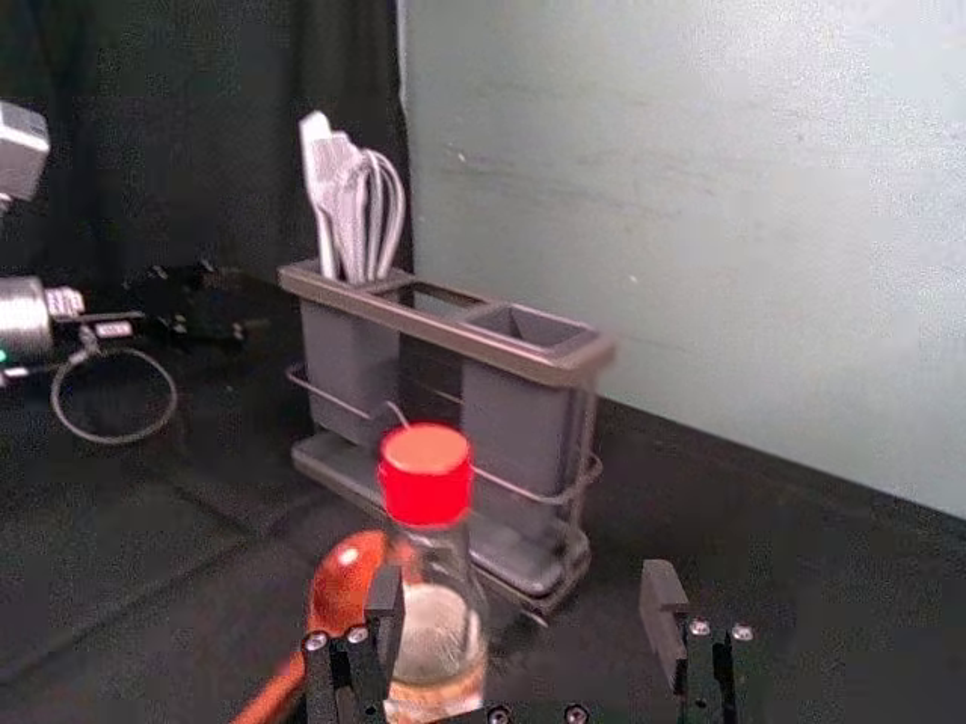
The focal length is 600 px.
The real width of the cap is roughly 3.0 cm.
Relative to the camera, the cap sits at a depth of 19.0 cm.
